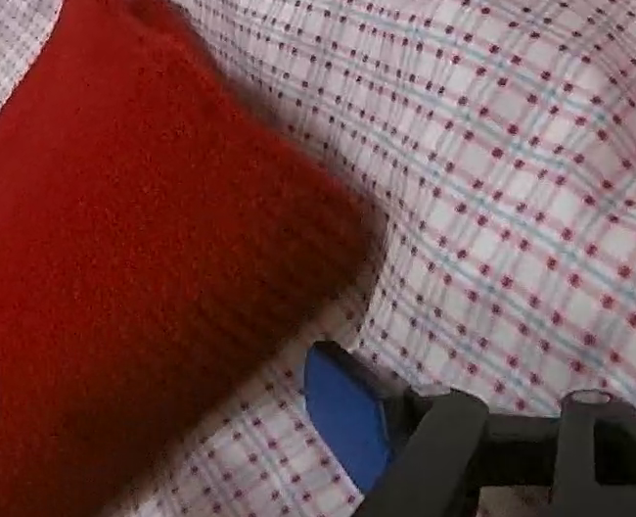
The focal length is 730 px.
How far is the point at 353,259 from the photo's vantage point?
16.4 cm

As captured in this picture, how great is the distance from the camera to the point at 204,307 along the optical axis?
16.3 cm

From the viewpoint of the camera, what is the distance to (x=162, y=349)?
0.538 ft

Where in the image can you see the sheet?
(578, 71)

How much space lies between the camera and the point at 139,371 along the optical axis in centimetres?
16.4
